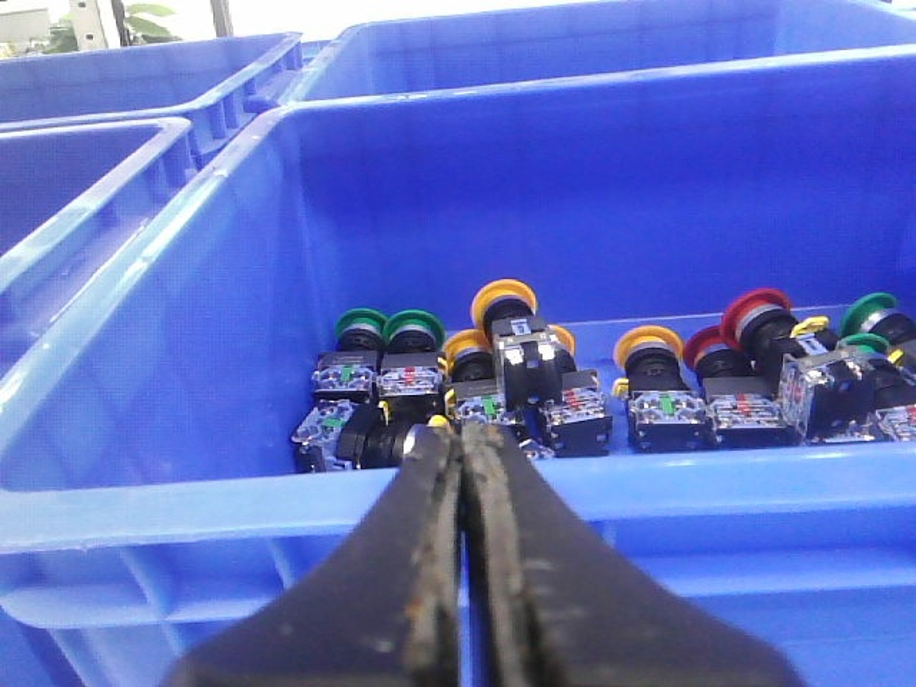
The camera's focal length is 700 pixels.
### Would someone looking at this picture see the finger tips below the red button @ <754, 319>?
Yes.

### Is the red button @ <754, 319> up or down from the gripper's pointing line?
Down.

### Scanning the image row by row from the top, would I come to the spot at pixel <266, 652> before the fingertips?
No.

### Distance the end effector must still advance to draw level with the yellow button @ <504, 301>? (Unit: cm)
28.1 cm.

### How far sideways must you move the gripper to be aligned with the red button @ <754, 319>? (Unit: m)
Right 0.157 m.

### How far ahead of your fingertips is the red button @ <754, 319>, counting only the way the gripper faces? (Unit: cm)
24.4 cm.

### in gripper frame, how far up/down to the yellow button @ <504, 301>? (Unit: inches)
Down 2.4 in.

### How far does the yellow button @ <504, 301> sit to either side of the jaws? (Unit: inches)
Right 1.2 in.

